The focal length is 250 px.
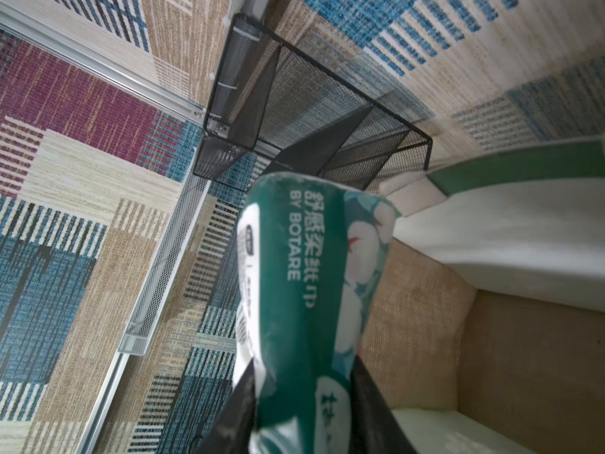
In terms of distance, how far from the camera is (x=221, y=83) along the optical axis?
0.39 m

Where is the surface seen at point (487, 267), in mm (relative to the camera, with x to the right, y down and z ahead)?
(197, 40, 269)

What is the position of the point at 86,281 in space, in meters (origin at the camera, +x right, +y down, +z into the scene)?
(-0.468, 0.110, 0.559)

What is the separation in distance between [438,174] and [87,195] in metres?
0.67

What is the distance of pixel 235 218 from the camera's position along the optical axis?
2.259ft

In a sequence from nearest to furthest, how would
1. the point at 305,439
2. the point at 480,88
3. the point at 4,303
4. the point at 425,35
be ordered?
the point at 305,439 < the point at 425,35 < the point at 480,88 < the point at 4,303

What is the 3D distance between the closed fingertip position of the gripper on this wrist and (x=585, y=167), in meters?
0.16

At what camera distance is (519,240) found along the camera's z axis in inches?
8.26

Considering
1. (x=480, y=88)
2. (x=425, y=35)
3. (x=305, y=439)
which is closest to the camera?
(x=305, y=439)

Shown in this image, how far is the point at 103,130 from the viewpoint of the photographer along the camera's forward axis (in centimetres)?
55.6

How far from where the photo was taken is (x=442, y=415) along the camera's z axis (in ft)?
0.90

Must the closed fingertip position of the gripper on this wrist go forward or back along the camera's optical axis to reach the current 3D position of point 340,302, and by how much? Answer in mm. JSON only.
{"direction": "back", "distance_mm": 24}

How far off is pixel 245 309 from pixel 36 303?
700 millimetres

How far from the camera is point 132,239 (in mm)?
592

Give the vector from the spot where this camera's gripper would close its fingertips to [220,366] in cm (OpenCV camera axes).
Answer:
(-22.3, 30.1, 59.8)

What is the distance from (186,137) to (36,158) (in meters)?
0.28

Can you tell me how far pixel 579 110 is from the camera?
268 mm

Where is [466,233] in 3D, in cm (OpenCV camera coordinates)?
(15.2, 0.6, 23.4)

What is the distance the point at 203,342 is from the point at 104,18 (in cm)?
64.6

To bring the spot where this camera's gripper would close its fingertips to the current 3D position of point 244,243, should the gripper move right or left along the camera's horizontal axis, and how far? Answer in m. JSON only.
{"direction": "left", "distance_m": 0.019}

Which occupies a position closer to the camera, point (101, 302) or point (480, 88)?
point (480, 88)

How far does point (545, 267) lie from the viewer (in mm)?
222

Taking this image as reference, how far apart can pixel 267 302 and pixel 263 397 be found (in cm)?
2.4

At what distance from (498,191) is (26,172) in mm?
758

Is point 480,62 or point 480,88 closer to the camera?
point 480,62

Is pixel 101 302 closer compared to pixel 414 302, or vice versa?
pixel 414 302

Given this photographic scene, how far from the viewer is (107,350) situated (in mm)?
582
